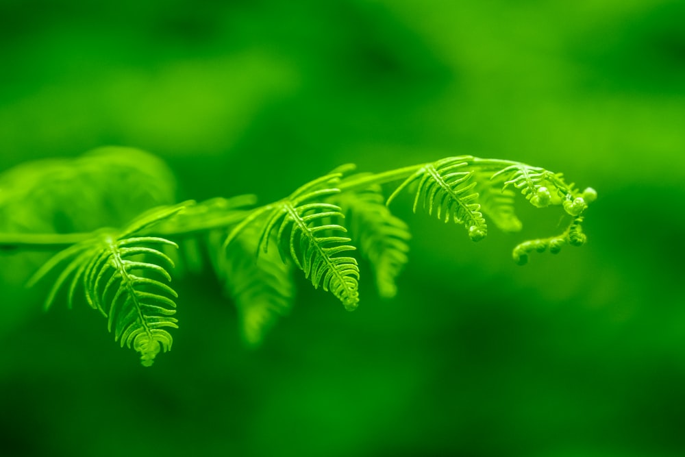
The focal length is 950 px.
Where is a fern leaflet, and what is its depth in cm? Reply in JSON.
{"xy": [125, 281], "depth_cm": 26.9}
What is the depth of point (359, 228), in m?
0.324
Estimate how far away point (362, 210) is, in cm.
31.8
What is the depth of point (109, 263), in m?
0.272
